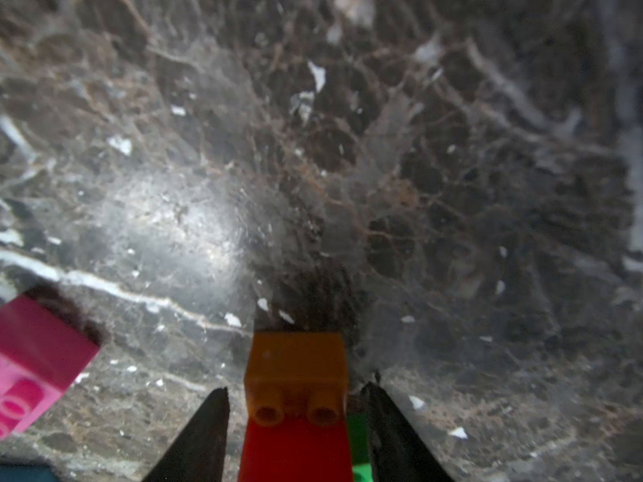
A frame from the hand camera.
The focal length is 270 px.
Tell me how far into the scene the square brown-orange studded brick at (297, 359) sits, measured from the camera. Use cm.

Depth: 8.5 cm.

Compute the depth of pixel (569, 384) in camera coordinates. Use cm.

Pixel (569, 384) sits about 11.3 cm away.

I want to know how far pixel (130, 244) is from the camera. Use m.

0.079 m or so.

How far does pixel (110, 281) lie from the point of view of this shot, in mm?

The depth is 84 mm.

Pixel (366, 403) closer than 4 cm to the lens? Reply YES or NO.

NO

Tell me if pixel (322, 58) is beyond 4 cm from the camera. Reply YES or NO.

YES

